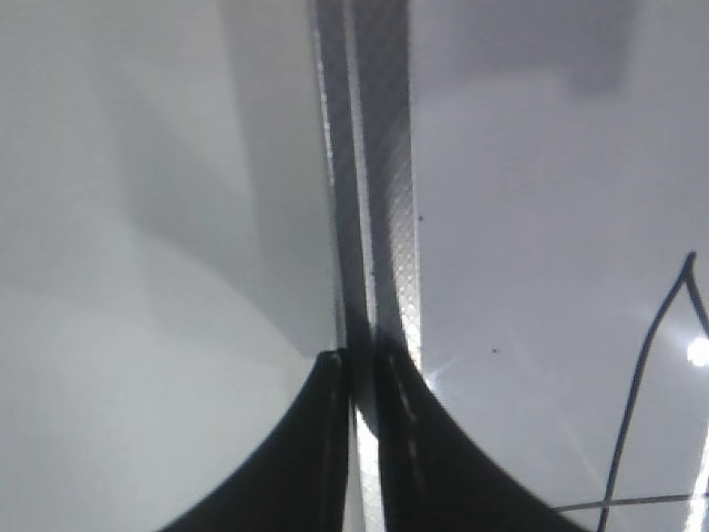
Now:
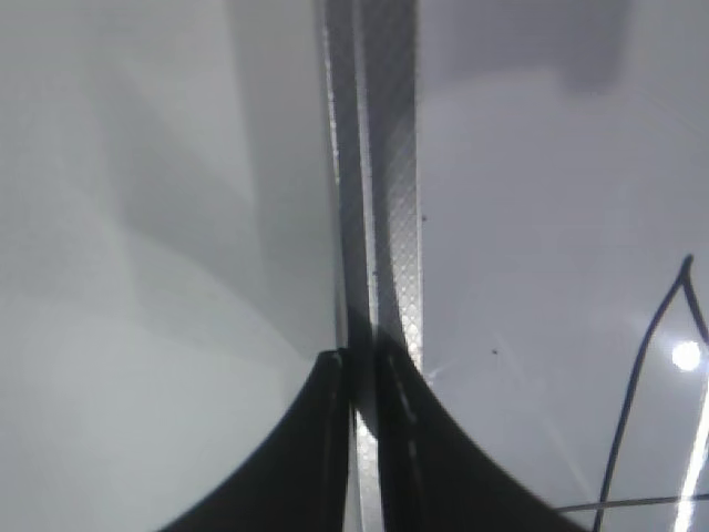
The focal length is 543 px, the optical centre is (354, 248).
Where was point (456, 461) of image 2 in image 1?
on the gripper
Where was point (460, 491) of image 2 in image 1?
on the gripper
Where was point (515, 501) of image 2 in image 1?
on the gripper
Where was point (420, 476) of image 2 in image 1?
on the gripper
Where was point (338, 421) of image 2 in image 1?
on the gripper
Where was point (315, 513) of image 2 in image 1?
on the gripper
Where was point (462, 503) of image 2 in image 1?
on the gripper
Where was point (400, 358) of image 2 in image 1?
on the gripper
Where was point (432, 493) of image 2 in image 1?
on the gripper
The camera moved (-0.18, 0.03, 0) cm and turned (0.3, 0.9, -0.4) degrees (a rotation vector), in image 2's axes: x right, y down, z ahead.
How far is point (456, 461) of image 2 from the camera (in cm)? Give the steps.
Match in image 1: it moves with the camera, so can't triangulate
Depth by eye ~ 7.6 cm
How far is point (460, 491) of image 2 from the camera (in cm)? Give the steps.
Match in image 1: it moves with the camera, so can't triangulate
Depth by eye ~ 6.9 cm
